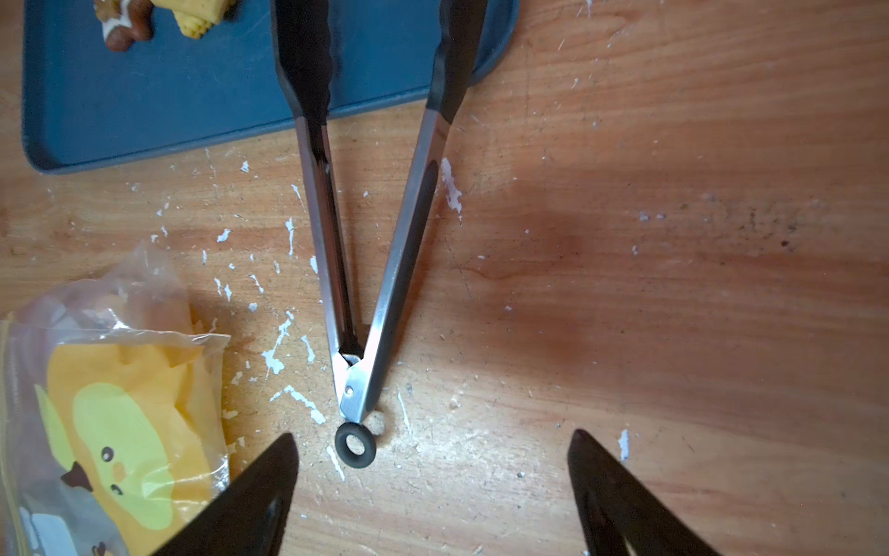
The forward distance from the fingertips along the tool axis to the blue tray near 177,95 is 17.8 cm.
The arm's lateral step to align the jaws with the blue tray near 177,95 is 18.0 cm left.
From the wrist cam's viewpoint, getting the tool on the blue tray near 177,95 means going up.
